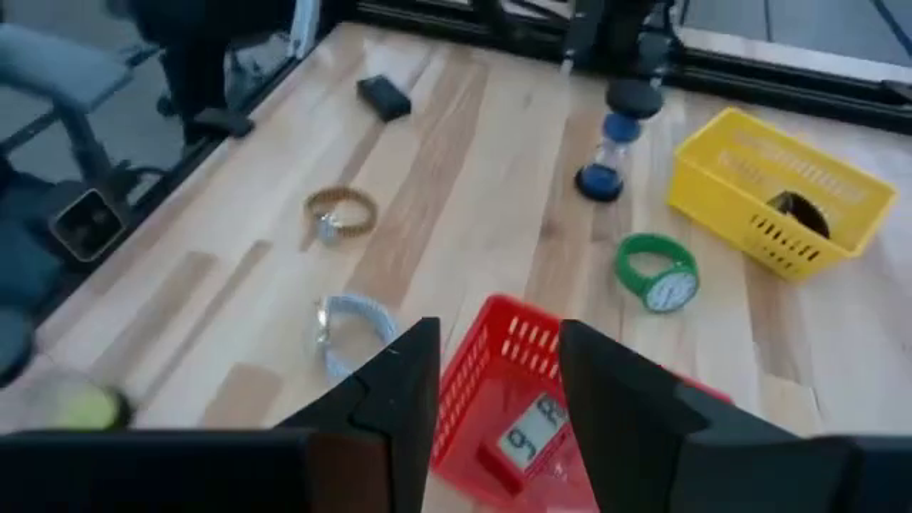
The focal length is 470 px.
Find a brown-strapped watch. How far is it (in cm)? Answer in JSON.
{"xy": [331, 197], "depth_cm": 40.7}
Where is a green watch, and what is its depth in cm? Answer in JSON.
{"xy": [666, 289], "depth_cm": 34.4}
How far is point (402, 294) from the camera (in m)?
0.354
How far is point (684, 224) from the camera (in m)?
0.419
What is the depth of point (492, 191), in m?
0.430
